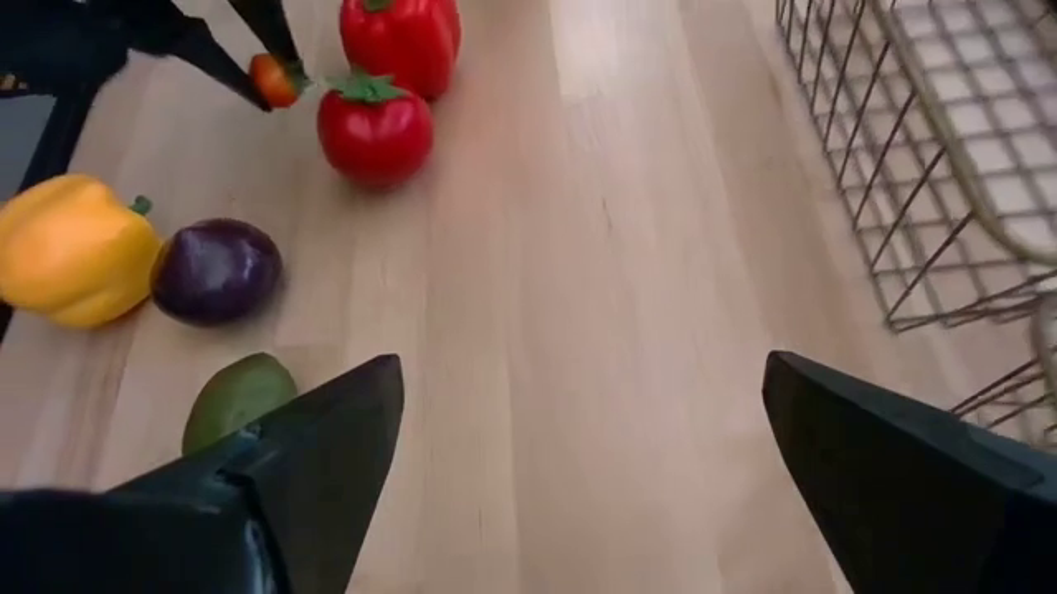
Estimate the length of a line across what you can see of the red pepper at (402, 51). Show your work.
Physical size ≈ 7.5 cm
Endpoints: (344, 51), (458, 51)
Size in the image = 458 − 344 = 114 px
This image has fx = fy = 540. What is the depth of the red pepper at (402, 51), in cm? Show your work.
Distance from the camera = focal length × physical size / size in the image = 540 × 7.5 / 114 = 35.5 cm
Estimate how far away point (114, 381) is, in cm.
32.3
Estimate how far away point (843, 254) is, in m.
0.308
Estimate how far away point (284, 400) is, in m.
0.275
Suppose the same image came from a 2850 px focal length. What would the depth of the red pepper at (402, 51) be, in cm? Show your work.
Distance from the camera = focal length × physical size / size in the image = 2850 × 7.5 / 114 = 187.5 cm
